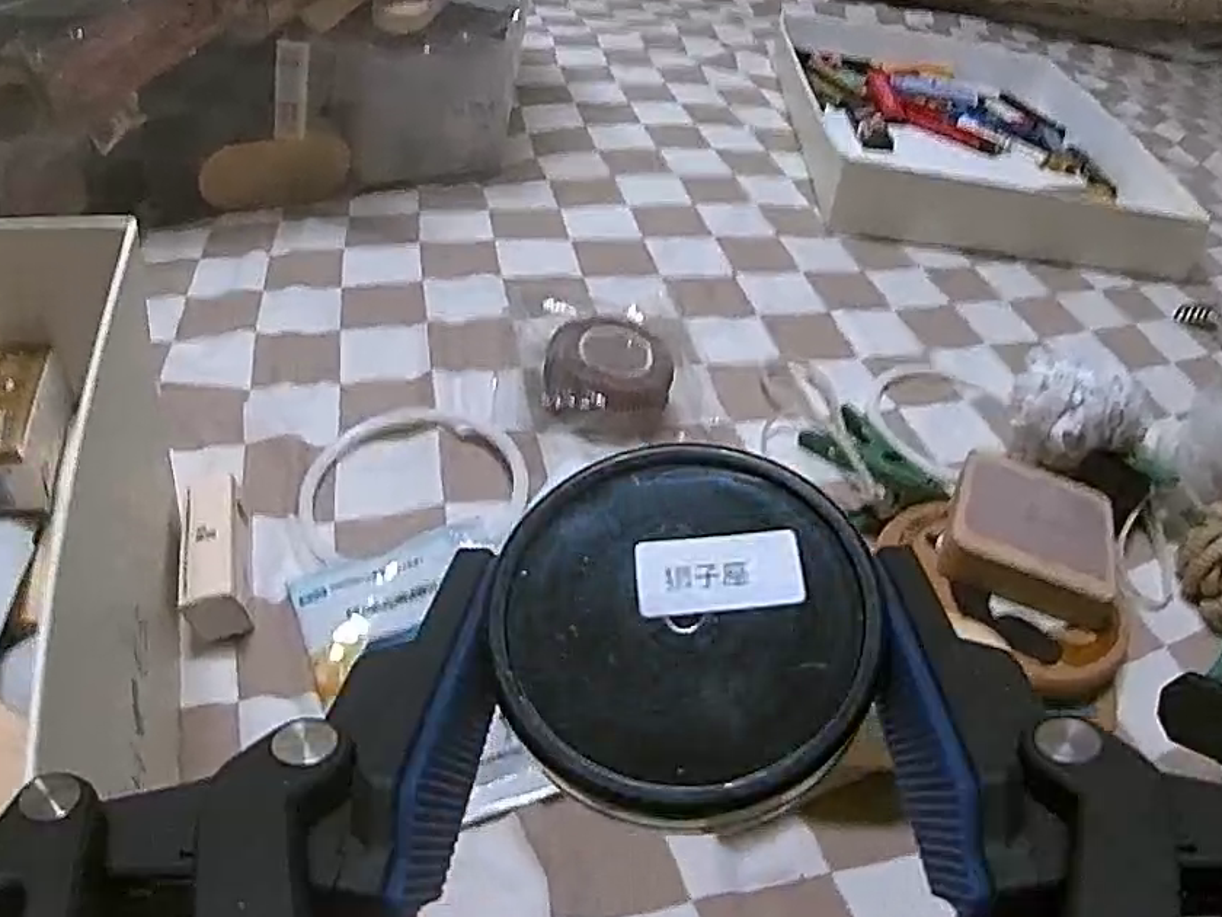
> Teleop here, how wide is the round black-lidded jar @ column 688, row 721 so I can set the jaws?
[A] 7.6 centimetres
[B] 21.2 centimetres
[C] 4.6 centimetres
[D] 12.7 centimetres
C
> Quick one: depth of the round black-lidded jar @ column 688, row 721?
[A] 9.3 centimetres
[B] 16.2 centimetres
A
